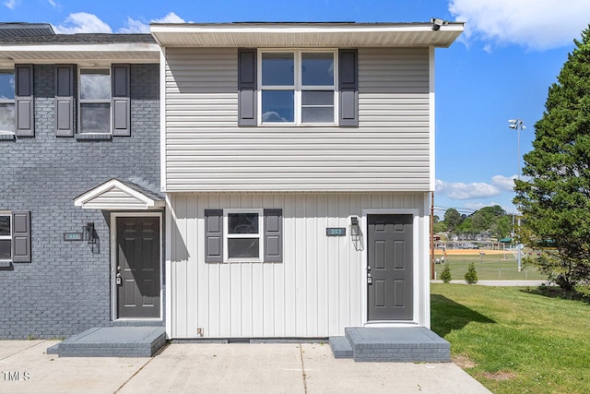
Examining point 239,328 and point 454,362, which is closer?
point 454,362

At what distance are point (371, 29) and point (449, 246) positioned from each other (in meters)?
81.3

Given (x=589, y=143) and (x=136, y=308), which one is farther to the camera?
(x=589, y=143)

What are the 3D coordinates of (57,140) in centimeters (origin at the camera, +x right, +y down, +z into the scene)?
(-440, -104, 668)

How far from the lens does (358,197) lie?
6.55 m

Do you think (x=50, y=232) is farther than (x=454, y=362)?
Yes

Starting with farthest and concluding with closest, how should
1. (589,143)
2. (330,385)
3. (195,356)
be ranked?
1. (589,143)
2. (195,356)
3. (330,385)

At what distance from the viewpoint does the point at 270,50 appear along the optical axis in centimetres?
641

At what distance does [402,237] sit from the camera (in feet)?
21.6

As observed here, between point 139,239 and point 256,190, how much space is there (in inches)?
98.6

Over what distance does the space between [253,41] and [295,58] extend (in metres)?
0.80

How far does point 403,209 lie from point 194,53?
183 inches

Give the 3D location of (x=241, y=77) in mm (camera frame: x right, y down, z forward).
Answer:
(-951, -2097, 6363)

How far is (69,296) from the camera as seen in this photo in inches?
260

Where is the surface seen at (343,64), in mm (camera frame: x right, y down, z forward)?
(860, -2359, 6410)

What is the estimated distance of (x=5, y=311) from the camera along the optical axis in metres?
6.62

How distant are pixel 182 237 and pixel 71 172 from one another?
2.44 m

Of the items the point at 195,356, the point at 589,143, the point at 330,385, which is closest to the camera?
the point at 330,385

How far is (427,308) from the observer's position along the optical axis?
643 centimetres

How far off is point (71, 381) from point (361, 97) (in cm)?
614

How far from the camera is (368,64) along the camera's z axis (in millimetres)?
6434

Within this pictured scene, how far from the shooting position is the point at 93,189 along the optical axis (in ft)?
19.6

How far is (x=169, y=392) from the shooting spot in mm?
4496
